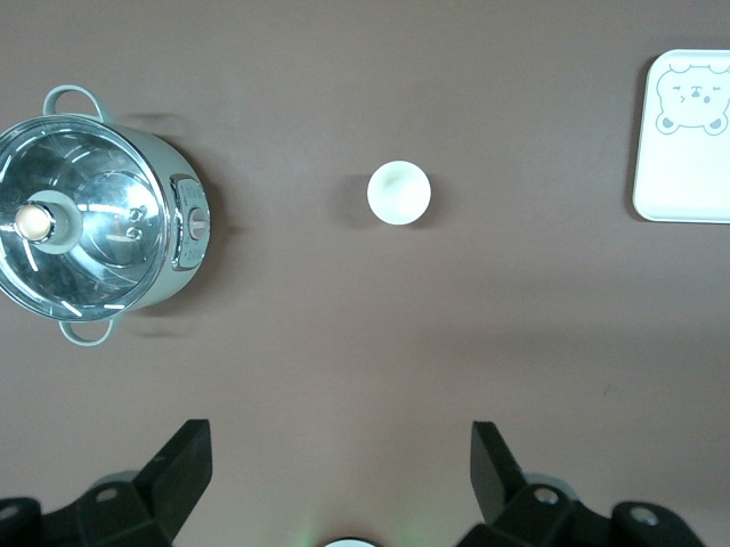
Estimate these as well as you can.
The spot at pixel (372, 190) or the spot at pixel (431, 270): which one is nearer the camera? The spot at pixel (372, 190).
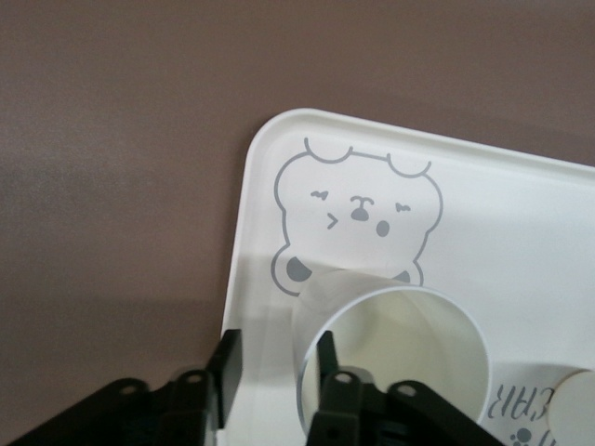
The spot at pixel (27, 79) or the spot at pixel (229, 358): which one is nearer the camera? The spot at pixel (229, 358).
